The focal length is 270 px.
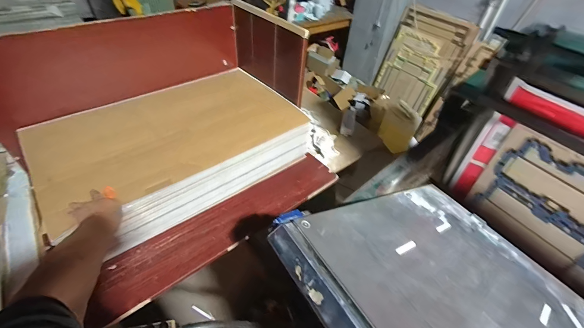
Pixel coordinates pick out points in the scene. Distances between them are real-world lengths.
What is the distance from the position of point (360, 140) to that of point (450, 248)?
547 millimetres

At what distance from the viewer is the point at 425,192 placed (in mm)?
935

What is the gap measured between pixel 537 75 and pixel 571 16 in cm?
152.2

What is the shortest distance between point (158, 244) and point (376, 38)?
246.3 centimetres

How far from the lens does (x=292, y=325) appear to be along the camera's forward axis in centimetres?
129.8

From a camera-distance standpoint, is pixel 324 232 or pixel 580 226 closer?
pixel 324 232

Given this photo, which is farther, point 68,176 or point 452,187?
point 452,187

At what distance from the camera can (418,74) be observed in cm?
233.5

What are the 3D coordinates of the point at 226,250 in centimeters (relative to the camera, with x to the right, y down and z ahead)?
(-17.8, 23.7, 74.7)

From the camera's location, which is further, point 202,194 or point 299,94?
point 299,94

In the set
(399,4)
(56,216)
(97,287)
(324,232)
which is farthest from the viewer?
(399,4)

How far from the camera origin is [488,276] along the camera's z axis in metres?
0.67

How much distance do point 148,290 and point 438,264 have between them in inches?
26.69

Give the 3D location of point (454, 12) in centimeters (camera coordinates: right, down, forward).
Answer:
(123.2, -115.0, 206.8)

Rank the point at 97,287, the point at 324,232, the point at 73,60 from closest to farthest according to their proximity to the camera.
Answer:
the point at 324,232, the point at 97,287, the point at 73,60

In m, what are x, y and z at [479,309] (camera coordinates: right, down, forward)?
(0.378, 0.294, 0.552)

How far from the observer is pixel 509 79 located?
689mm

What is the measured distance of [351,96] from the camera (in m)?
2.53

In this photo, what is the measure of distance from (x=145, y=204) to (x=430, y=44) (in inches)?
93.90

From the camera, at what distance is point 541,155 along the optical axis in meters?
0.70

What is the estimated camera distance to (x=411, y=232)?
69.8 centimetres

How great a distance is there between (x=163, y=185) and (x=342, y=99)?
2.13 meters

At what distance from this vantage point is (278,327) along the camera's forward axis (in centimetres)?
129.6
